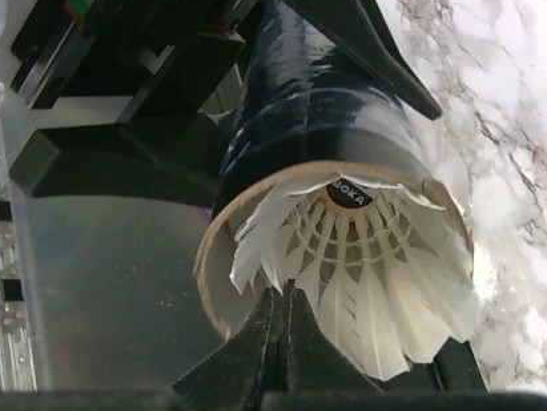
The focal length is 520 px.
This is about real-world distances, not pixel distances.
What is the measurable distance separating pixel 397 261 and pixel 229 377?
80 millimetres

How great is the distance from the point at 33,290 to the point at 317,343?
0.685 m

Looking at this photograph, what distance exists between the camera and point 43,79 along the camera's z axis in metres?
0.156

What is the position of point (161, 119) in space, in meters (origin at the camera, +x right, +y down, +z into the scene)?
(-0.043, -0.033, 0.206)

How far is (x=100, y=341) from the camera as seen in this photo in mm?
602

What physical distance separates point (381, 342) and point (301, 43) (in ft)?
0.392

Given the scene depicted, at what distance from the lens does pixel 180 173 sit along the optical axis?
188 mm

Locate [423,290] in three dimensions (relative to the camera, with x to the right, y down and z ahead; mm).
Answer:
(41, 23, 140)

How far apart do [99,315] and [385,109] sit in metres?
0.537

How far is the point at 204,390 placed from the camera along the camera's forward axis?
0.254 feet

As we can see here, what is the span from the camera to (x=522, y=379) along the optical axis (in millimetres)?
338

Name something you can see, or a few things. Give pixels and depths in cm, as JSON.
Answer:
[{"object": "white shuttlecock", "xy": [350, 253], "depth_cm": 16.3}]

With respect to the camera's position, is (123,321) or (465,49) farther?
(123,321)

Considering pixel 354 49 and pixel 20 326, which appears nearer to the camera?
pixel 354 49

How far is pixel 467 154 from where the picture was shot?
382mm

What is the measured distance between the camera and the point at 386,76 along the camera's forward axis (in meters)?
0.180

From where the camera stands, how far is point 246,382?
0.265 ft

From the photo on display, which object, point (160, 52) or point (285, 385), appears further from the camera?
point (160, 52)
